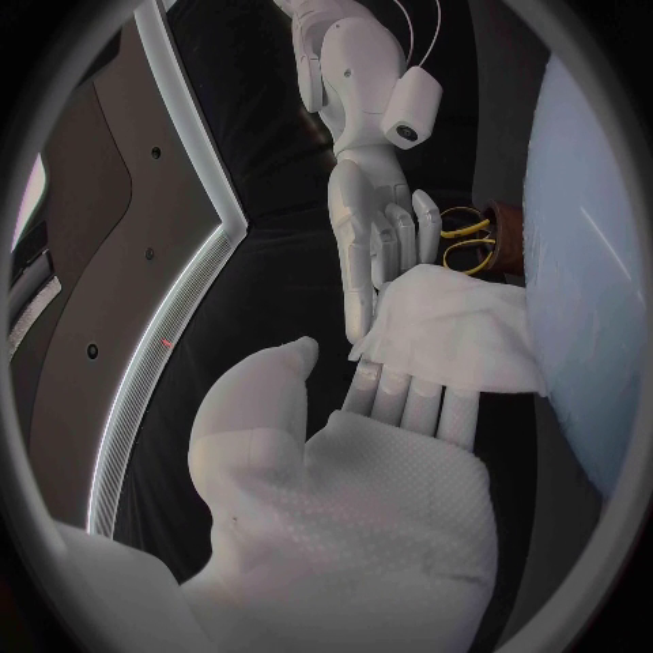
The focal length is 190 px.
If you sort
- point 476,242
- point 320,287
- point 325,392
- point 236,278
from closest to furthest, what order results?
1. point 476,242
2. point 325,392
3. point 320,287
4. point 236,278

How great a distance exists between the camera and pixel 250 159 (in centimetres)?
104.7

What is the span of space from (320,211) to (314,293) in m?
0.577

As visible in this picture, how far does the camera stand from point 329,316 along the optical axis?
0.753 meters

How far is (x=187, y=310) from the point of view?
106.4cm

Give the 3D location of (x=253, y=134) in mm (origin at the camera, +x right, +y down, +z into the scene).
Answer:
(-499, -1036, 908)

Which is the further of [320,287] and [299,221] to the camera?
[299,221]

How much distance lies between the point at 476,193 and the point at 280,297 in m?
0.873

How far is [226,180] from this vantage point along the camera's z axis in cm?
115.4

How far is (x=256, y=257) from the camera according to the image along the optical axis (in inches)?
46.90

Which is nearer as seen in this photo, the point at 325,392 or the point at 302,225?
the point at 325,392

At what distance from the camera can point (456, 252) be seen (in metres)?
0.235

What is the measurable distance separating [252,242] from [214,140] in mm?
742

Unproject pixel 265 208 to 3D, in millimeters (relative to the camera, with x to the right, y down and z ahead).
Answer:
(-506, -771, 1321)

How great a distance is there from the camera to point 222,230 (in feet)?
4.089

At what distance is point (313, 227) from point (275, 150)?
50.8 centimetres

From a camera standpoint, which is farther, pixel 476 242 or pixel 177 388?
pixel 177 388

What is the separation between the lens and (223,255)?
130.5 cm

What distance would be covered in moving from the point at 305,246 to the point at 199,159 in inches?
38.53

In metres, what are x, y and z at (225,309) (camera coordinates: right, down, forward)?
(-0.626, -0.089, 1.009)

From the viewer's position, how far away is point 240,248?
1364 mm

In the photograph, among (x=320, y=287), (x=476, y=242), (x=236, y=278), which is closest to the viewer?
(x=476, y=242)

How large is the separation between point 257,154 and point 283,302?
919 mm
